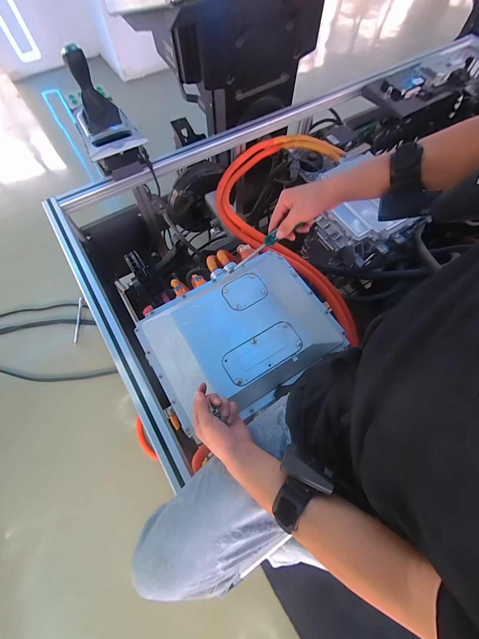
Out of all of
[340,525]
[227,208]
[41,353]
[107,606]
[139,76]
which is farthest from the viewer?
[139,76]

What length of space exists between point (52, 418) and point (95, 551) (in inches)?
30.48

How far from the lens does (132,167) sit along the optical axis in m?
0.769

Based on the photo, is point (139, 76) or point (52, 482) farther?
point (139, 76)

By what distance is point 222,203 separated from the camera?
818 millimetres

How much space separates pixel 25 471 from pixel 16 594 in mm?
521

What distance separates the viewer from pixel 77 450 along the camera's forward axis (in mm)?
1601

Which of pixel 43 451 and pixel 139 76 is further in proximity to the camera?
pixel 139 76

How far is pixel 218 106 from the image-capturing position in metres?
1.031

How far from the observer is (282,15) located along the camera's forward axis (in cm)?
83.3

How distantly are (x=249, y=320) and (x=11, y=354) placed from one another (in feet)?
4.123

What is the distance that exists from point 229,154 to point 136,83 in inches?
73.69

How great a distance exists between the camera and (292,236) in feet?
1.664

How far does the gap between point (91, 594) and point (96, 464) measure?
602 millimetres

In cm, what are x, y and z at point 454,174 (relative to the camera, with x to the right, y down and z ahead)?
(26.9, -18.1, 33.4)

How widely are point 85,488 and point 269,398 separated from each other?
1618mm

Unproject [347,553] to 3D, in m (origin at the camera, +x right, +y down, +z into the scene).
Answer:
(0.121, 0.262, 0.300)

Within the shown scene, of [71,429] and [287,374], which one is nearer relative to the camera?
[287,374]

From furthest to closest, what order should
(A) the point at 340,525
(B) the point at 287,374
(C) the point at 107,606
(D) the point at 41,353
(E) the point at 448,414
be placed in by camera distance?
1. (C) the point at 107,606
2. (D) the point at 41,353
3. (B) the point at 287,374
4. (A) the point at 340,525
5. (E) the point at 448,414

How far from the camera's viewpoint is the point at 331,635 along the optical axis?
91.7 centimetres

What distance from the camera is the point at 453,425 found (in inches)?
7.81

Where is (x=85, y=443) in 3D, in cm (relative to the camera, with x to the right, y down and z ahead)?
(-94.4, 75.6, 163.3)

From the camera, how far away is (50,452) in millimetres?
1530
